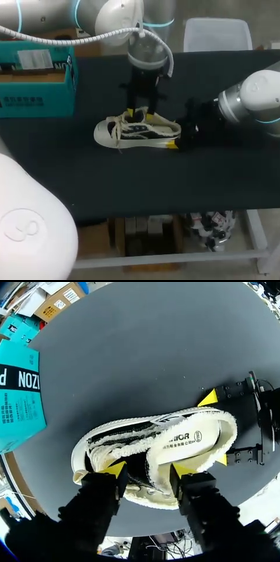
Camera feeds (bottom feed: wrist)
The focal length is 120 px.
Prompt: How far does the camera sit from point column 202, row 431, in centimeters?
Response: 16.0 centimeters.

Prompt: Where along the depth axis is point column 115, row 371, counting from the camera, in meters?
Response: 0.194 meters.

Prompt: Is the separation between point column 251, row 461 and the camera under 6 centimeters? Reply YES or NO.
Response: NO.

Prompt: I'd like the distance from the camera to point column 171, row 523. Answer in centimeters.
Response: 21.3 centimeters.

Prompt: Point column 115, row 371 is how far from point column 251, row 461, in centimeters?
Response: 26.0 centimeters.

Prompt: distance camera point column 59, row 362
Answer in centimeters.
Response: 21.2 centimeters.

